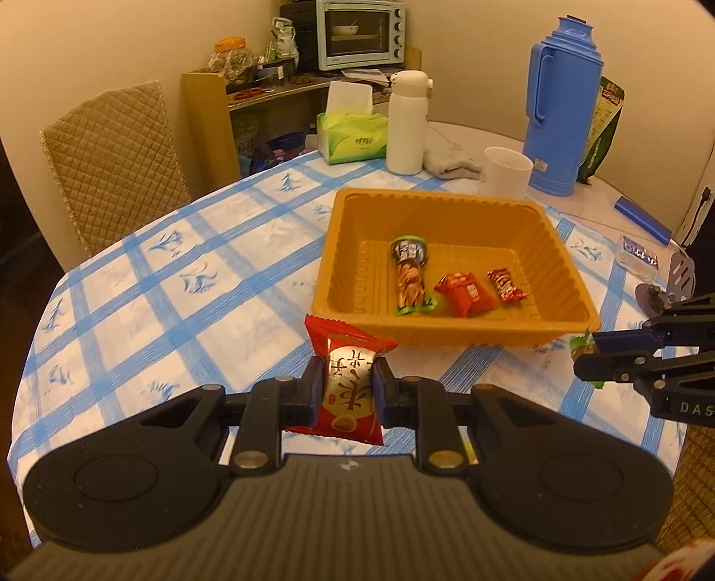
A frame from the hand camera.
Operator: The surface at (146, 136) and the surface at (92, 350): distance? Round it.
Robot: approx. 85cm
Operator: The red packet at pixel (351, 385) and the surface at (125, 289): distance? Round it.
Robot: approx. 39cm
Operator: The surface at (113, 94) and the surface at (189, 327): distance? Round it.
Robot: approx. 92cm
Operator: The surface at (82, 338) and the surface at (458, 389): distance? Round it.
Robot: approx. 44cm
